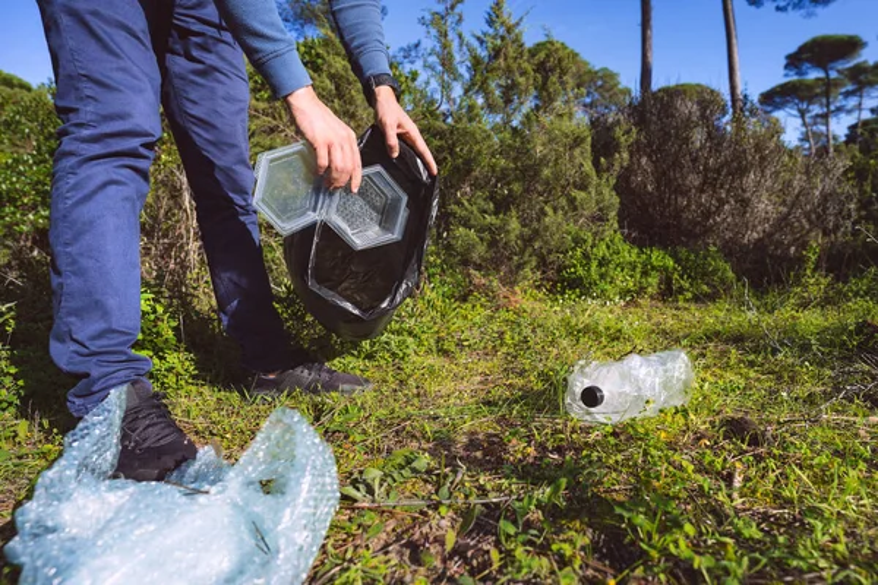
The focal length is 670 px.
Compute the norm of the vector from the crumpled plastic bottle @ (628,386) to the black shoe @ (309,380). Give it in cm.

Roughly 66 centimetres

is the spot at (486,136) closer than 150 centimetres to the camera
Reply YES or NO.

NO

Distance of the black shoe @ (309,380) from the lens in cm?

Roughly 140 centimetres

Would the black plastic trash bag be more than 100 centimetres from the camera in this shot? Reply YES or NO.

YES

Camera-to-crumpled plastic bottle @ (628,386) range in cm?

Roughly 135 centimetres

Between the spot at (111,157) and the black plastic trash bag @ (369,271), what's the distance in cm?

Roughly 63 centimetres

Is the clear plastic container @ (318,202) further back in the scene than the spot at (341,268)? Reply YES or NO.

NO

